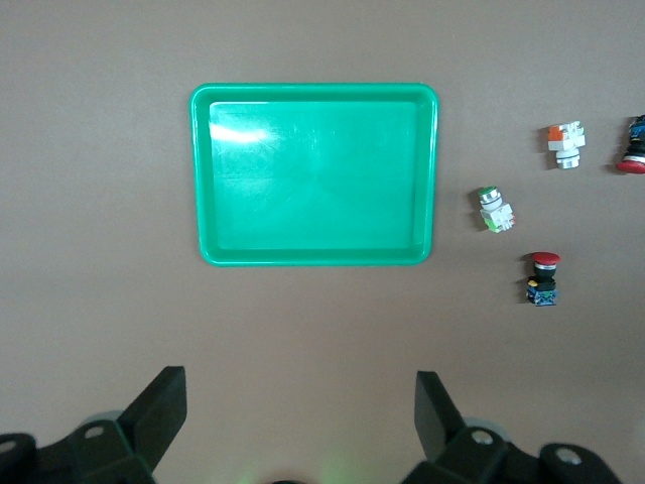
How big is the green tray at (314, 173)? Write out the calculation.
Real size: about 33.4 cm
Edges: (195, 174), (433, 174)
Apparent size = 433 - 195 = 238 px
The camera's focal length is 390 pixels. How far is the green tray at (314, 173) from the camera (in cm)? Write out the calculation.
Depth = focal length * real size / apparent size = 390 * 33.4 / 238 = 54.7 cm
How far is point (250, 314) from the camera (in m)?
0.616
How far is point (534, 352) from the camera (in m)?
0.646
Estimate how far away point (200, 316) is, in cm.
61.4
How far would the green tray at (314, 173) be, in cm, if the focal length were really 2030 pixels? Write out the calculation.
Depth = focal length * real size / apparent size = 2030 * 33.4 / 238 = 284.9 cm
